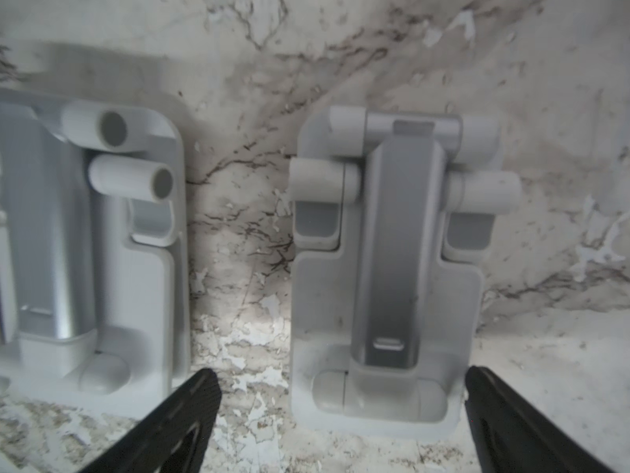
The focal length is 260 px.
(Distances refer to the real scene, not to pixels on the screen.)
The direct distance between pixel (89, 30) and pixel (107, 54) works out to 0.3 inches.
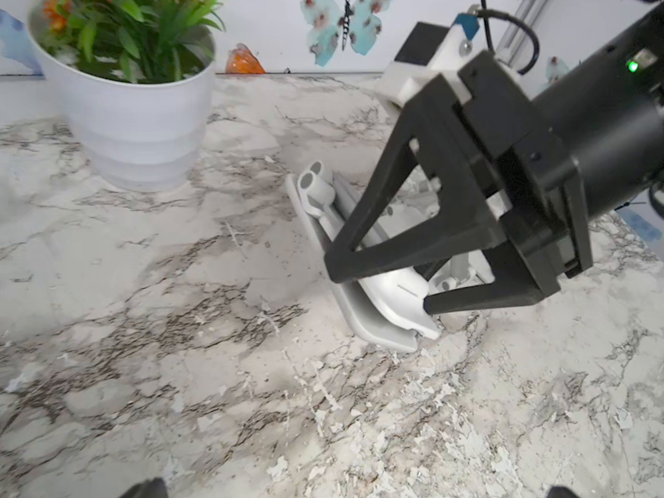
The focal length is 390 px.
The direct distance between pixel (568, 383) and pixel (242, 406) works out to 13.0 inches.
